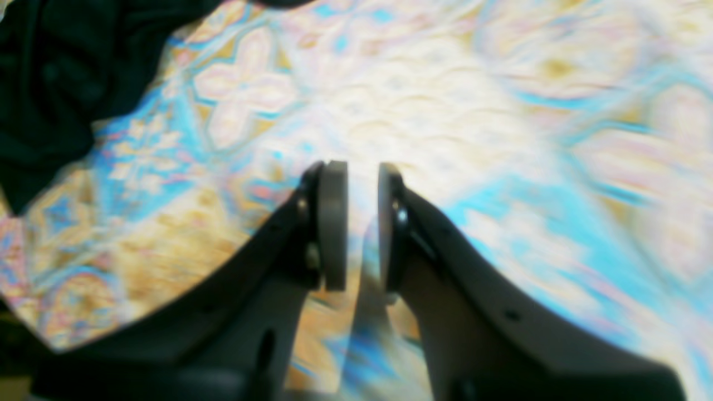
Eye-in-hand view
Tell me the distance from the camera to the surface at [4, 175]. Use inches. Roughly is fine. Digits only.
9
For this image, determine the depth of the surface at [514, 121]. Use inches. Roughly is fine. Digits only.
6
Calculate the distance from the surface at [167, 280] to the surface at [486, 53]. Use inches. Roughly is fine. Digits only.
9
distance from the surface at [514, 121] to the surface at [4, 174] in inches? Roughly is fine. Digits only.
14
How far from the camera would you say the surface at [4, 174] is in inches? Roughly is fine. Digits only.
9
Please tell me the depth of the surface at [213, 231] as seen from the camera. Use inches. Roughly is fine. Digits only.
8
